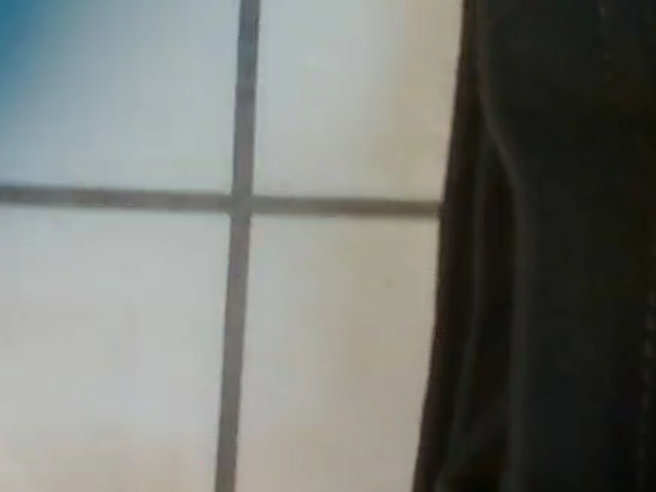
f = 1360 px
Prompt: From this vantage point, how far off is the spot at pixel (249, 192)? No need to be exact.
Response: 16 centimeters.

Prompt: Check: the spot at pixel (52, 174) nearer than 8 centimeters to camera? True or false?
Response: False.

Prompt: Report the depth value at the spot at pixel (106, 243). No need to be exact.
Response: 16 centimeters from the camera.

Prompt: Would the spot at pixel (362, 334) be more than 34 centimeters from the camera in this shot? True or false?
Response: False.

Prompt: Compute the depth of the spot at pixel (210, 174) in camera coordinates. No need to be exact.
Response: 16 centimeters.

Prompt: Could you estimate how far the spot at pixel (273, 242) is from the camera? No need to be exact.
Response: The depth is 16 centimeters.

